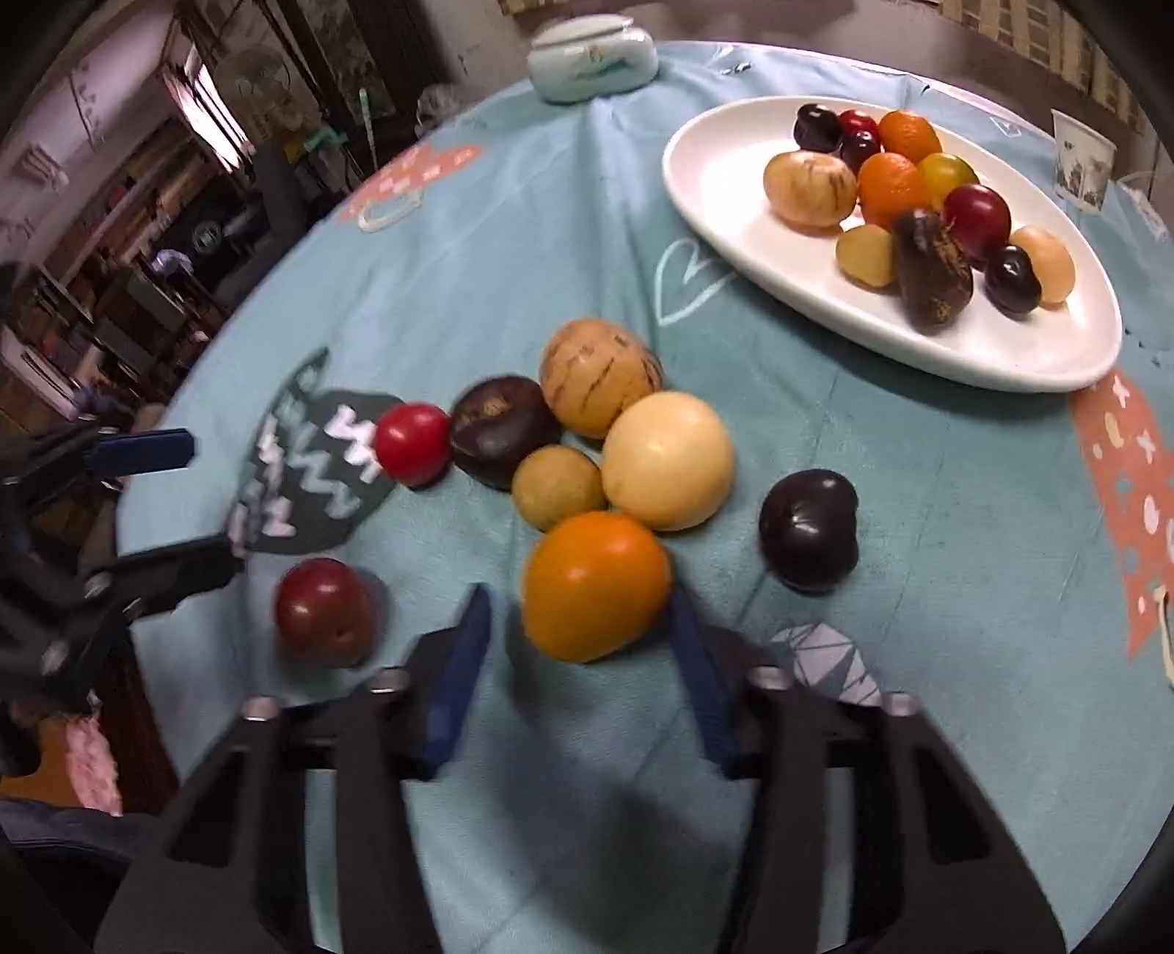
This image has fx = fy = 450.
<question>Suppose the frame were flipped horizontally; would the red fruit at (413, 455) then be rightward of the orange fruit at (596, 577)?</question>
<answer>Yes</answer>
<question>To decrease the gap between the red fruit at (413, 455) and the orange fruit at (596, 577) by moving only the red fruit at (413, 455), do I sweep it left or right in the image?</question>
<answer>Right</answer>
